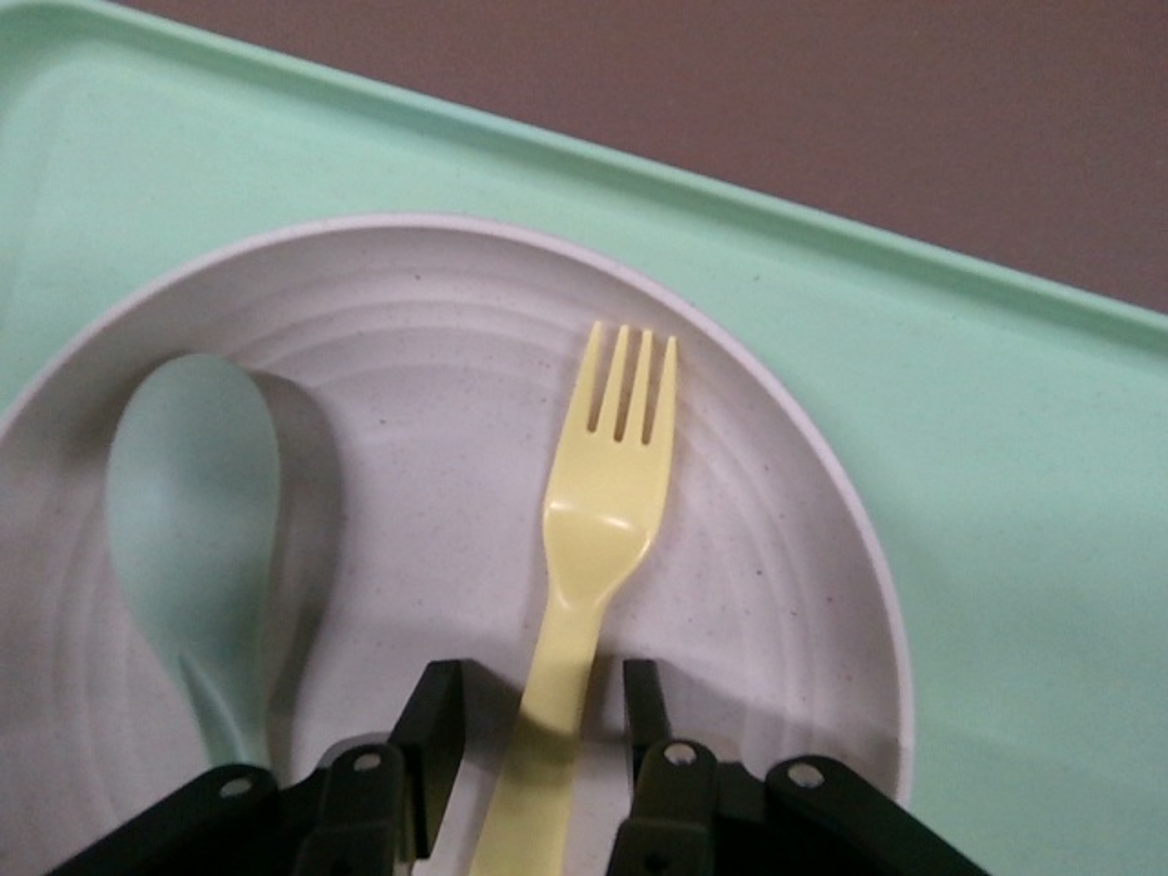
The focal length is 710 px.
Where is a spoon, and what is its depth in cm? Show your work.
Location: (192, 479)
Edge pixels: (184, 693), (198, 355)
Size in pixels = sqrt((198 - 184)^2 + (693 - 355)^2) = 338 px
True size: about 7.0 cm
Depth = focal length * true size / size in pixels = 710 * 7.0 / 338 = 14.7 cm
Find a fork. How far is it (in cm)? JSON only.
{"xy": [614, 455], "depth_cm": 14.5}
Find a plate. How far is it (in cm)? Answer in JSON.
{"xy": [411, 345], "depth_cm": 15.6}
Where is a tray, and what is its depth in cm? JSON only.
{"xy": [988, 400], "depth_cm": 15.5}
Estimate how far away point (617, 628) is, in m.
0.157
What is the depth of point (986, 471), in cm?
15.5
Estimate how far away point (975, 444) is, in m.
0.155
